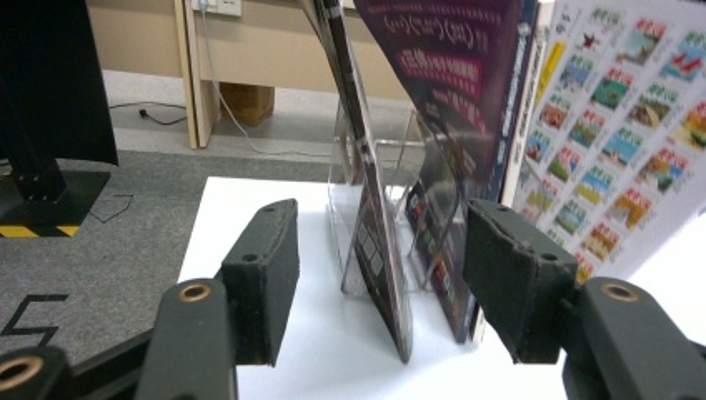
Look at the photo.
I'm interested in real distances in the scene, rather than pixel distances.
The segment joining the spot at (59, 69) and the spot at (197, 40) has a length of 0.50 m.
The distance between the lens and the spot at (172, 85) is 2.15 m.
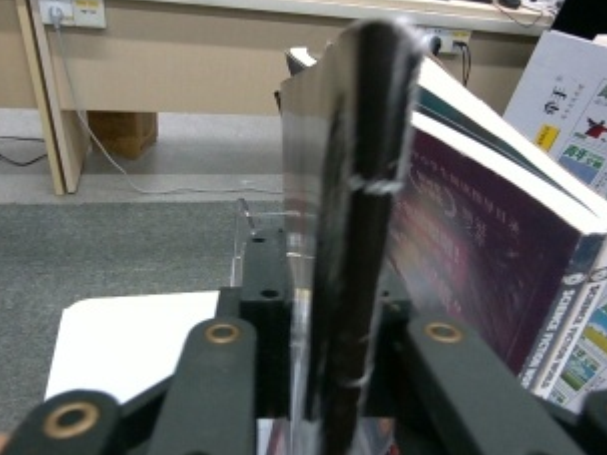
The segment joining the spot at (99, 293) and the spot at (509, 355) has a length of 1.26 m.
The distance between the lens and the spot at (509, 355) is 0.13 m.
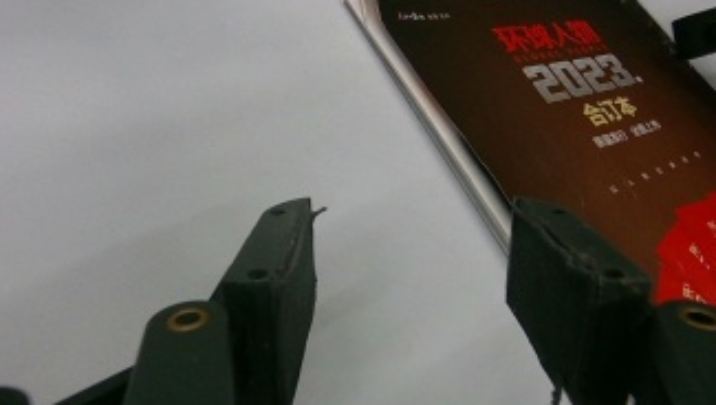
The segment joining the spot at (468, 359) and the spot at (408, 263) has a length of 0.04 m.
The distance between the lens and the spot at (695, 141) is 0.25 m.
